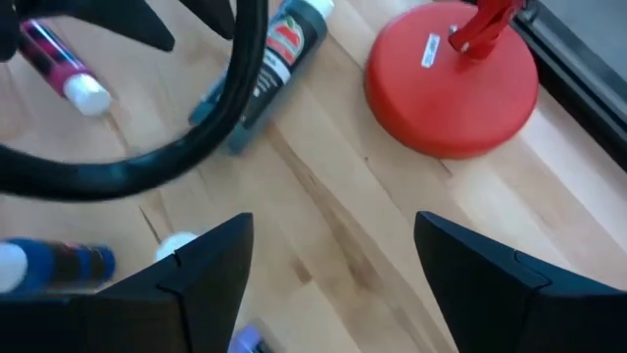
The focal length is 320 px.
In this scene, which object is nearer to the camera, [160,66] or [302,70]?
[302,70]

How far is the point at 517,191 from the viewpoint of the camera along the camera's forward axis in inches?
10.44

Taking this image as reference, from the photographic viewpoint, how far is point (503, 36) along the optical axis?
10.85 inches

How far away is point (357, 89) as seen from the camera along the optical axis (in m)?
0.290

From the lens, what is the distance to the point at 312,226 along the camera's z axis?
0.256 m

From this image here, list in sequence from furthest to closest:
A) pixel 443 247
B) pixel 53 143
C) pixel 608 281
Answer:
1. pixel 53 143
2. pixel 608 281
3. pixel 443 247

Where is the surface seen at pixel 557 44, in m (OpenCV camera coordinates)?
(0.225, -0.118, 0.288)

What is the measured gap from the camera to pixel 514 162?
272 millimetres

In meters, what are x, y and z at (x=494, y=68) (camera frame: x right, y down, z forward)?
(0.154, -0.089, 0.267)

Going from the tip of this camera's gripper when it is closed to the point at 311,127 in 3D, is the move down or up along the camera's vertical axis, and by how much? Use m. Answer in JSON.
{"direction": "up", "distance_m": 0.058}

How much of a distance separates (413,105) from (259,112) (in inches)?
4.89

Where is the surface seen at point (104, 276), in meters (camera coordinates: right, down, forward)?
(-0.153, 0.076, 0.233)

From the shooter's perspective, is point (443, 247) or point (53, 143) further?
point (53, 143)

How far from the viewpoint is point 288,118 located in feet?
0.923

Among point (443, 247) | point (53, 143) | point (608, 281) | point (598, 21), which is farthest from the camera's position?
point (598, 21)

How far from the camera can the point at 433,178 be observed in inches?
10.54

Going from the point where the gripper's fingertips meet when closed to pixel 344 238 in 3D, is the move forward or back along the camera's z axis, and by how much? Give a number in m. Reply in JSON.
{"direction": "forward", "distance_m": 0.144}

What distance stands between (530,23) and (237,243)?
0.345 metres

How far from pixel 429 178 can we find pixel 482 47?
11.2cm

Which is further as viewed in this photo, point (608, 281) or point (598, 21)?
point (598, 21)

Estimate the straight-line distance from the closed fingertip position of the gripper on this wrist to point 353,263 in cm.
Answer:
15.0

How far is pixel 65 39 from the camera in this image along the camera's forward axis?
30.2 centimetres

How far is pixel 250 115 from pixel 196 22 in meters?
0.141

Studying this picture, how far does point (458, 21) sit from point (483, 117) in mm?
93

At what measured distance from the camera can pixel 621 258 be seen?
250 mm

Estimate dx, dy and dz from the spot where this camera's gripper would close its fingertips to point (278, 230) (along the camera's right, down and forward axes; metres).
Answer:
(-0.037, 0.027, 0.145)

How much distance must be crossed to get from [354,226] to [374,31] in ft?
0.621
